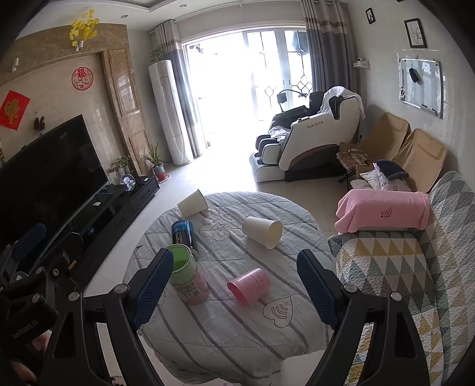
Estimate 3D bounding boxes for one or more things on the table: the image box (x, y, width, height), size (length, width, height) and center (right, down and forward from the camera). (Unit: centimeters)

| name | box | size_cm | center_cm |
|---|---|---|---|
| pink plastic cup | [227, 268, 44, 38] | [7.2, 5.3, 6.3] | [3.0, 18.9, 32.7] |
| white paper cup | [242, 216, 41, 33] | [10.1, 6.0, 6.8] | [5.6, 10.0, 44.7] |

